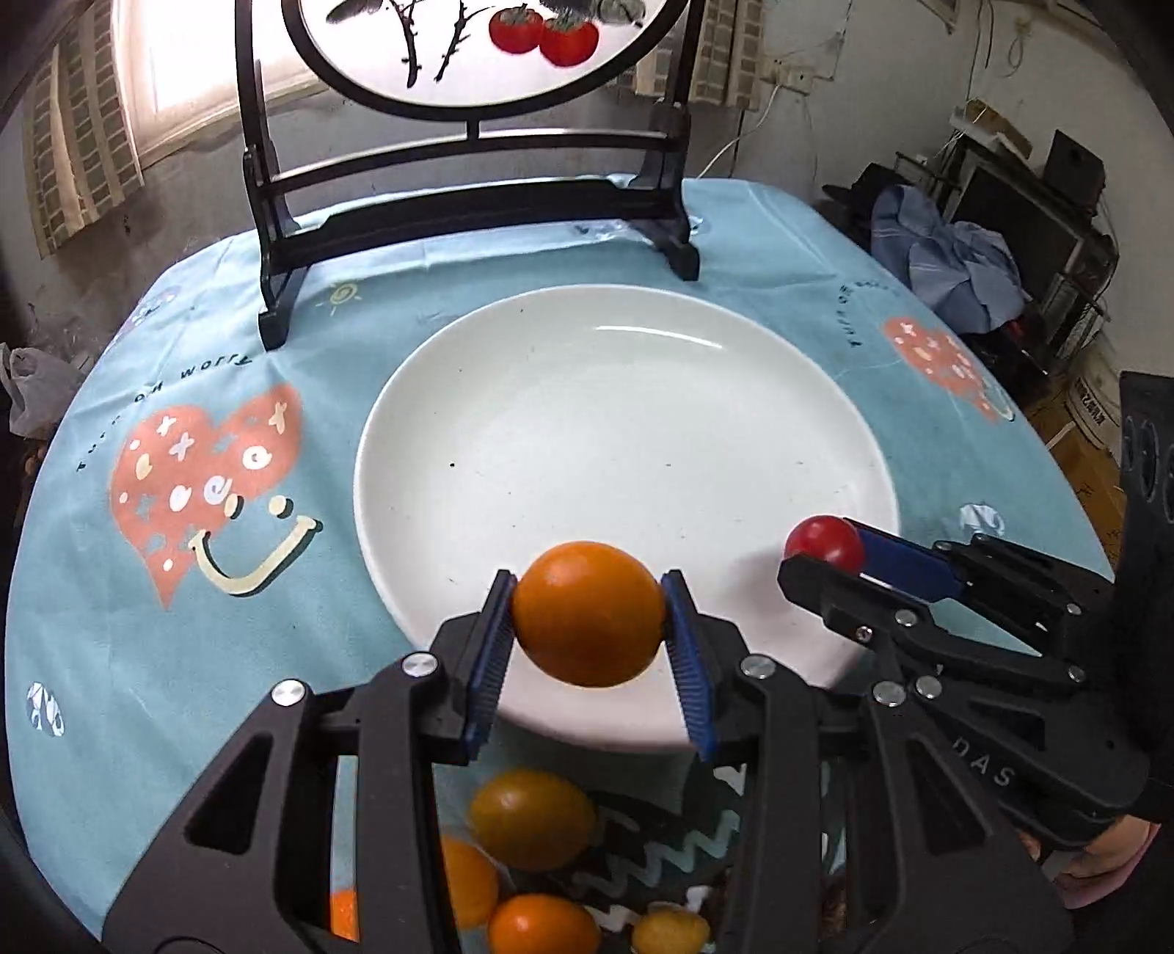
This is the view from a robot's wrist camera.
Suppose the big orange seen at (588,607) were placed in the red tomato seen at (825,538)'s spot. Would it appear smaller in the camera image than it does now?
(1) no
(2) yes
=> (2) yes
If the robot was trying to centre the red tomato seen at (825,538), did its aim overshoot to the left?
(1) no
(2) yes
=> (2) yes
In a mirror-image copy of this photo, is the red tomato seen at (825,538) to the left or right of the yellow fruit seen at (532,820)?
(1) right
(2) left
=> (2) left
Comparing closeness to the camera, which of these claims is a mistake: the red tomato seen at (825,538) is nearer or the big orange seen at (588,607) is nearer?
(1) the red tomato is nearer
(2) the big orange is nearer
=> (1) the red tomato is nearer
